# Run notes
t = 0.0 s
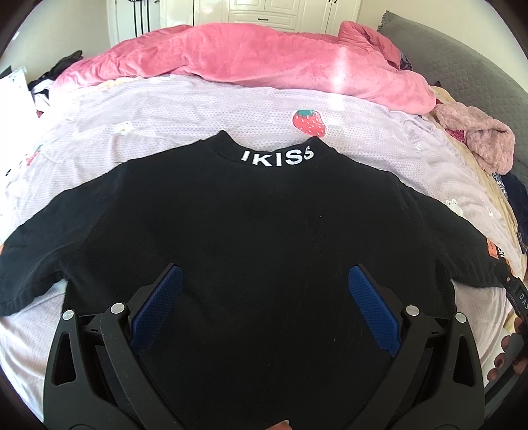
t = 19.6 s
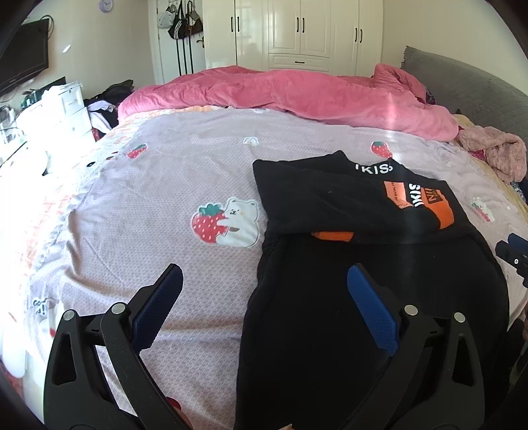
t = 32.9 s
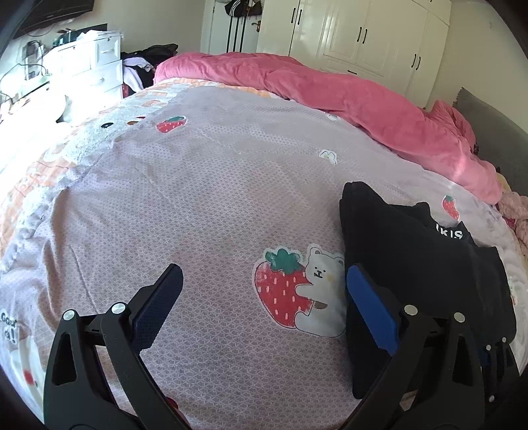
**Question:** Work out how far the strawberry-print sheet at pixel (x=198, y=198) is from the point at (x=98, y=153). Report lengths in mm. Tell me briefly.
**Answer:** My estimate is 206 mm.

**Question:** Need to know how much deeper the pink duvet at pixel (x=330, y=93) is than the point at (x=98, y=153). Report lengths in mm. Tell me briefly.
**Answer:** Depth difference is 246 mm.

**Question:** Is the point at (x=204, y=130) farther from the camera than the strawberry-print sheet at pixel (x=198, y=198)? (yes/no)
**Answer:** yes

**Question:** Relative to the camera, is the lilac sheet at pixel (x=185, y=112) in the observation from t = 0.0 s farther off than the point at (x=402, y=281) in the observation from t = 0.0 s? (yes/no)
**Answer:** yes

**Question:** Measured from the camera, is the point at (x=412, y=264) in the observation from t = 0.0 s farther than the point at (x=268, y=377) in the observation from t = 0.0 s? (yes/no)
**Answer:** yes

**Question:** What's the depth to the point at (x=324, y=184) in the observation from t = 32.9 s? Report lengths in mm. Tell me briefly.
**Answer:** Looks like 262 mm.

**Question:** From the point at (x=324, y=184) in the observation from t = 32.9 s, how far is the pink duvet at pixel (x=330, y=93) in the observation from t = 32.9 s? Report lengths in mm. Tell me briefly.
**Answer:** Just about 376 mm.

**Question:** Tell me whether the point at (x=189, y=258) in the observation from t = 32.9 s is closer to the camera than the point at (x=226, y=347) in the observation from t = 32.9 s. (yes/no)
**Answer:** no

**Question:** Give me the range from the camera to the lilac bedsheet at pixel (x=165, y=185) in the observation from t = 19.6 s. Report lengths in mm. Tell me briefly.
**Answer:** Approximately 309 mm.

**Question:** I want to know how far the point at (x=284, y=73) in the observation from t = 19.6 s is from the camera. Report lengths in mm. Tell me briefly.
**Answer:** I'd estimate 554 mm.

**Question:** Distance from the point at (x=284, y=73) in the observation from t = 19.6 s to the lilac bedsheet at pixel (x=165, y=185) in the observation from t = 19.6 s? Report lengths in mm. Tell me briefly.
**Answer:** Estimated: 527 mm.

